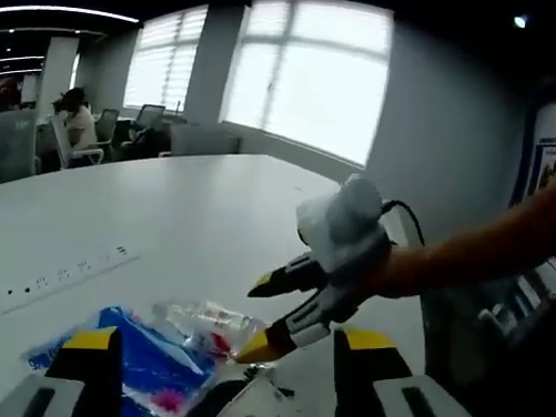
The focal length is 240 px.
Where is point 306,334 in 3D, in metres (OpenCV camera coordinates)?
(0.030, 0.112, 0.191)

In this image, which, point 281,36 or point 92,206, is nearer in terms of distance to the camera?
point 92,206

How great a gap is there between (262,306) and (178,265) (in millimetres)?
170

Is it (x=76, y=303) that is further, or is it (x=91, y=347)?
(x=76, y=303)

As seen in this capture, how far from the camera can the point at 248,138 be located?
2.77 m

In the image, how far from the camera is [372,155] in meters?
2.06

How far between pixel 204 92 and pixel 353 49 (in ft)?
6.83

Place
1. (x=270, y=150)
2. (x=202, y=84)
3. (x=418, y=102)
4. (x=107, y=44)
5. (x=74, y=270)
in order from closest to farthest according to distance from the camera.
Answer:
(x=74, y=270)
(x=418, y=102)
(x=270, y=150)
(x=202, y=84)
(x=107, y=44)

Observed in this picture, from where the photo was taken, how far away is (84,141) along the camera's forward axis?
1.70 metres

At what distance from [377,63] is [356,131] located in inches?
30.14

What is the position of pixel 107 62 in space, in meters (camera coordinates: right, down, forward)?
(-3.941, -3.738, 3.823)

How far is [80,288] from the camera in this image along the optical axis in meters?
0.25

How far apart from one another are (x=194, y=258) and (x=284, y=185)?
767 millimetres

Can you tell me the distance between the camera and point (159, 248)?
0.42 meters

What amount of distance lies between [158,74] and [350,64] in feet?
10.83

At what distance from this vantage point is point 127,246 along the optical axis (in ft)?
1.27

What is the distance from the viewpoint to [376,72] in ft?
6.23

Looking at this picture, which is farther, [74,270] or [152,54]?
[152,54]

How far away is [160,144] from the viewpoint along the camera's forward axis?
7.900 feet

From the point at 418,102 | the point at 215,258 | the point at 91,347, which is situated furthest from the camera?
the point at 418,102

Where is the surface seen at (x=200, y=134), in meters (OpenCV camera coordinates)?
(-0.561, -0.557, 1.631)

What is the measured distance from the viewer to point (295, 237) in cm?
64.8

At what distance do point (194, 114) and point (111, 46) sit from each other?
3.92m
